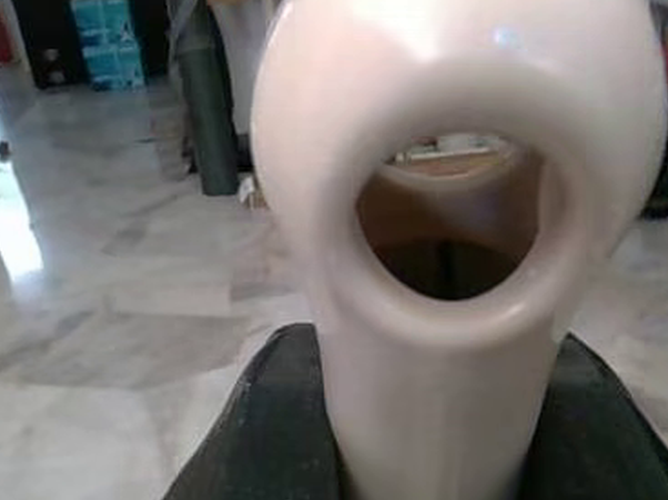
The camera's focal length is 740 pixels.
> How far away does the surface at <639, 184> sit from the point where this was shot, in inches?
About 2.6 in.
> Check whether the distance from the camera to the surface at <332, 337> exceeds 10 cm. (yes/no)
No.
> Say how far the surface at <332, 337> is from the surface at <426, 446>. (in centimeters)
About 1.4 cm.
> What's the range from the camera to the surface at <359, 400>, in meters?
About 0.064 m.
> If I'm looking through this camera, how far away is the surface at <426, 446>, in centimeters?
About 6.6 cm.
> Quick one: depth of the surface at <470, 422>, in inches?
About 2.5 in.
